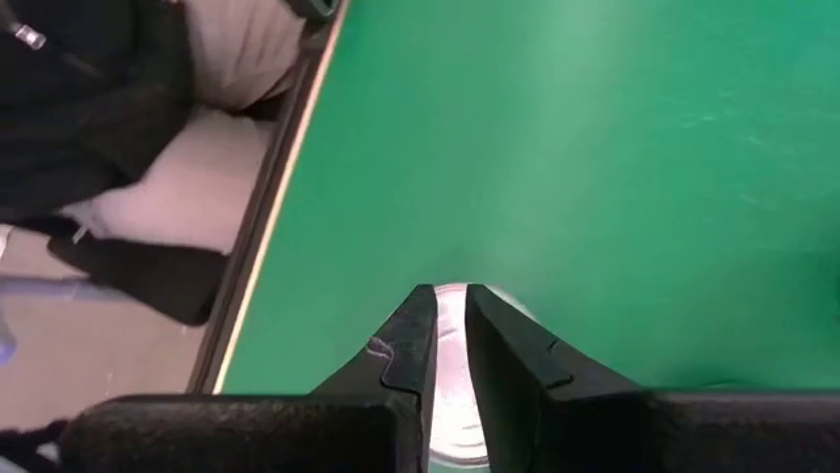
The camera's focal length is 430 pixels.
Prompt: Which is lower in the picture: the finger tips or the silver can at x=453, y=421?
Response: the silver can at x=453, y=421

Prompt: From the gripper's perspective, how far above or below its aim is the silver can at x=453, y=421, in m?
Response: 0.102 metres down

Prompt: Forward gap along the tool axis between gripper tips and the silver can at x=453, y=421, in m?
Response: 0.066 metres

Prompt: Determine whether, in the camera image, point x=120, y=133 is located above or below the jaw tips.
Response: above

